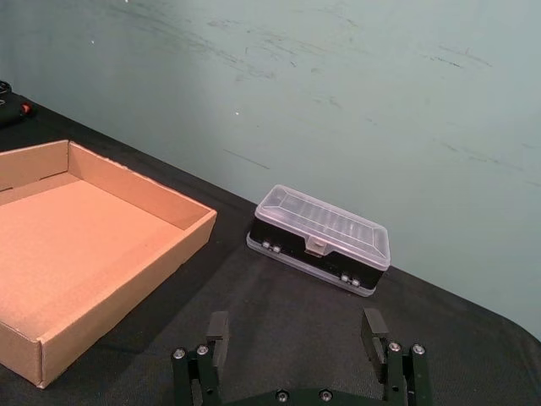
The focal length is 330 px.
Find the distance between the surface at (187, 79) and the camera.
Along the camera's viewing axis, the surface at (187, 79) is 0.741 m out.

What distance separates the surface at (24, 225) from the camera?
The camera's distance to the surface at (24, 225) comes out to 0.296 m.

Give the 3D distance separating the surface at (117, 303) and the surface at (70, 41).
The surface at (117, 303) and the surface at (70, 41) sit about 0.846 m from each other.

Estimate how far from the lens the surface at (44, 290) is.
From where the picture was taken, the surface at (44, 290) is about 0.246 m away.

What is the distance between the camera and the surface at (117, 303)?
The camera is separated from the surface at (117, 303) by 0.228 m.

